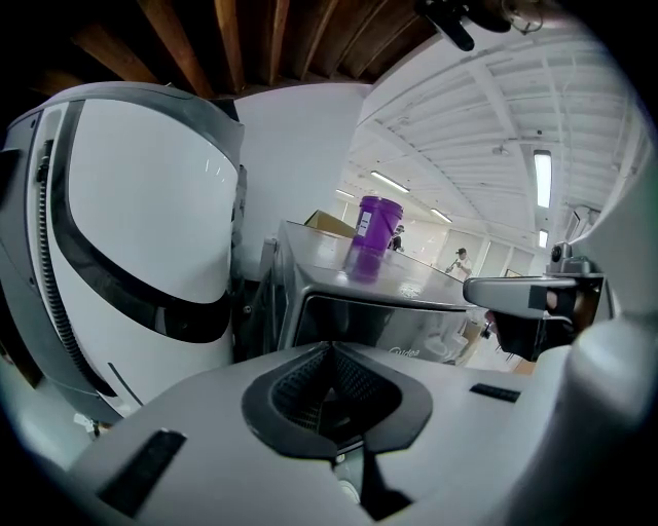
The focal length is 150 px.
Q1. Estimate the camera's range to pixel (194, 282). In millimeters, please. Answer in JSON.
A1. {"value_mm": 226}

Q2. Does pixel (446, 166) fall at a range of less than 1600 mm from the camera? Answer in JSON.
A2. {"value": false}

Q3. Which one is less deep in the scene, pixel (345, 212) or pixel (421, 326)? Answer in JSON.
A3. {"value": "pixel (421, 326)"}

Q4. What distance separates pixel (196, 241) from the camera, in millimeters? Answer in JSON.
A4. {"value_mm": 218}

Q5. Which object, pixel (230, 159) or pixel (407, 151), has more distance to the camera? Answer in JSON.
A5. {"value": "pixel (407, 151)"}

Q6. need distance pixel (446, 166) to pixel (196, 241)
In millimeters, please. Answer in JSON.
A6. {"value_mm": 3568}

Q7. For the log: distance between pixel (194, 282) and pixel (421, 326), in millimeters? Answer in JSON.
A7. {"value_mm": 347}

